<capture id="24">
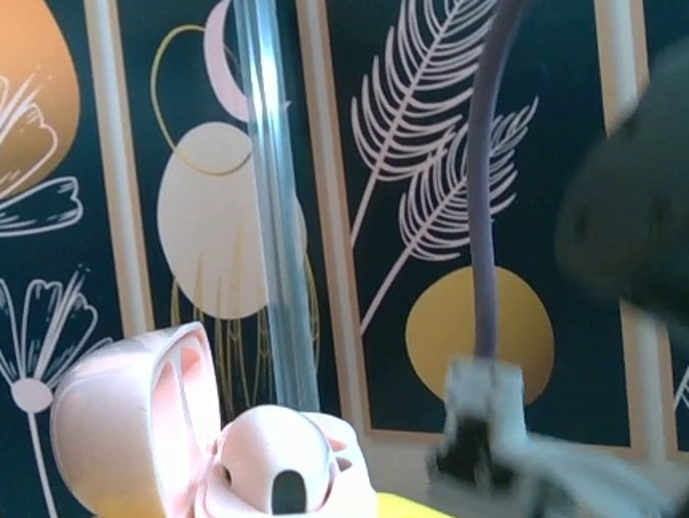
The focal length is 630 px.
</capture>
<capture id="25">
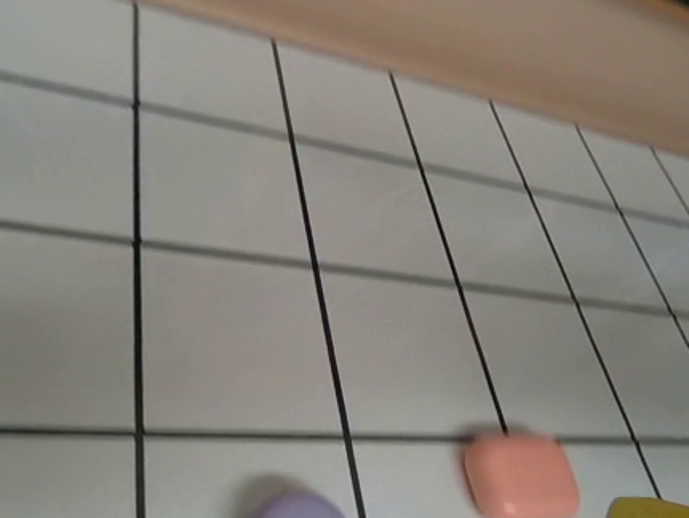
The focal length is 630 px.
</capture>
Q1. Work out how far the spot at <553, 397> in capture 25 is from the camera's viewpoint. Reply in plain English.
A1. Maybe 15.1 in.

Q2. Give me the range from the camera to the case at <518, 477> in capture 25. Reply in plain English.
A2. Around 12.2 in.

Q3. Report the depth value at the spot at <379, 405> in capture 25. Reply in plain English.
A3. Roughly 12.7 in.

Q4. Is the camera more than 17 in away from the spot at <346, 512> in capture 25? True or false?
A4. False

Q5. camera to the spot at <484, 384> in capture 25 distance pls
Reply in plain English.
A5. The depth is 14.3 in.

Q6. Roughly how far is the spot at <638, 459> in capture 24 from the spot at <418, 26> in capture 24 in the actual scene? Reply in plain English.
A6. roughly 21.2 in

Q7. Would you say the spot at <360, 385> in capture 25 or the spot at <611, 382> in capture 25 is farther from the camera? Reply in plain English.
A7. The spot at <611, 382> in capture 25, it's more distant.

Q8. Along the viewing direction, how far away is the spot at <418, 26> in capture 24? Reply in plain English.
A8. 30.4 in, roughly.

